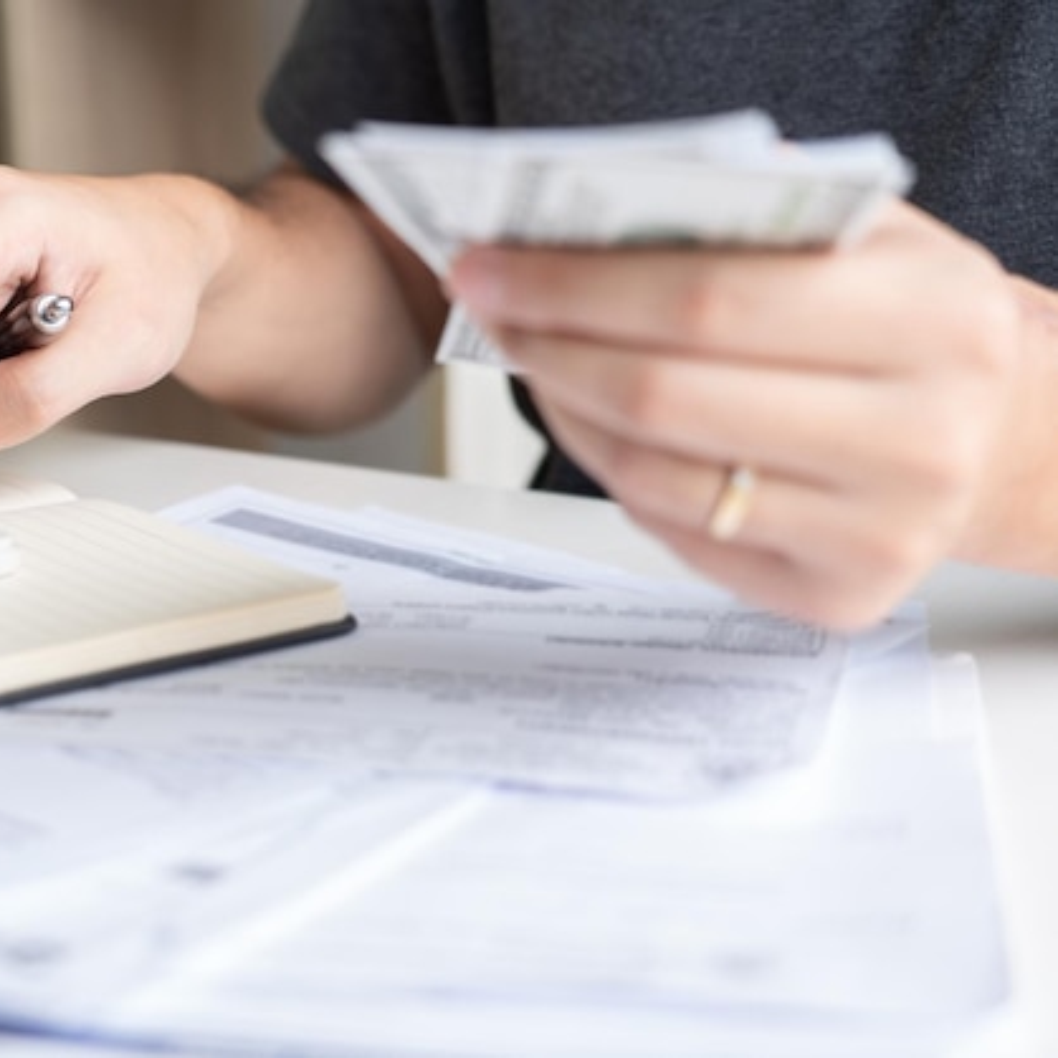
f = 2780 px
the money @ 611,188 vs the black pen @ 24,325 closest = money
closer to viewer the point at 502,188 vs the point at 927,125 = point at 502,188
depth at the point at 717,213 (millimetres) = 576
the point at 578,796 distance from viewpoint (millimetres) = 627
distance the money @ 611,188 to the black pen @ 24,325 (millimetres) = 287
